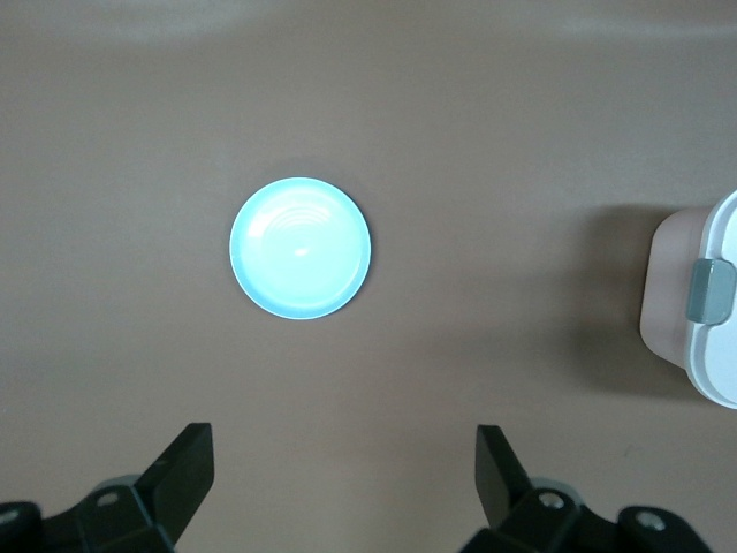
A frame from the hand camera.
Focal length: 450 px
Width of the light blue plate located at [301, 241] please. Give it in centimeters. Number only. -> 18.6
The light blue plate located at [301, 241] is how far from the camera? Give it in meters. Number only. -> 0.595
